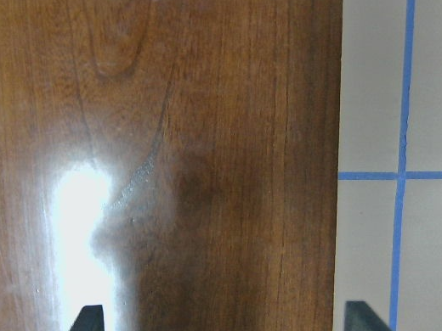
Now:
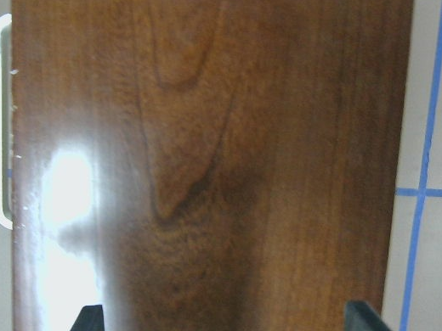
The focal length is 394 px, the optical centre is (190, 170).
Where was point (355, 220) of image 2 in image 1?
[299, 197]
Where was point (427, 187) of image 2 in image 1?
[407, 169]
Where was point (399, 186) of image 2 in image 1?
[377, 170]
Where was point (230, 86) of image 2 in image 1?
[166, 73]
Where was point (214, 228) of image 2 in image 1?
[161, 212]
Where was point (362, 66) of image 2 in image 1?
[294, 46]
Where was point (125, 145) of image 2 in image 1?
[69, 136]
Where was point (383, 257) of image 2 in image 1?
[331, 233]
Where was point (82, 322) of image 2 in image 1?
on the gripper
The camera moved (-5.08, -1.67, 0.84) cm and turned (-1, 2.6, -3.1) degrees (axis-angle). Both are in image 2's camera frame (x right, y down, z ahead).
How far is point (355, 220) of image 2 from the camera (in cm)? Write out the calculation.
In image 1: (299, 197)
Lens distortion: small
Corrected for the turn = (299, 197) rotated by (1, -2.6, 3.1) degrees = (278, 195)
Parallax in x = 278 − 355 = -77 px
Pixels from centre = 278 − 190 = 88 px
Depth = (focal length × move right − pixels from centre × move ahead) / parallax = (394 × (-5.08) − 88 × 0.84) / (-77) = (-2001.52 − 73.92) / (-77) = -2075.44 / (-77) = 27.0 cm
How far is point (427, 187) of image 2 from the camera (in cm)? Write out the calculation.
In image 1: (407, 169)
Lens distortion: small
Corrected for the turn = (407, 169) rotated by (1, -2.6, 3.1) degrees = (384, 173)
Parallax in x = 384 − 427 = -43 px
Pixels from centre = 384 − 190 = 194 px
Depth = (focal length × move right − pixels from centre × move ahead) / parallax = (394 × (-5.08) − 194 × 0.84) / (-43) = (-2001.52 − 162.96) / (-43) = -2164.48 / (-43) = 50.3 cm
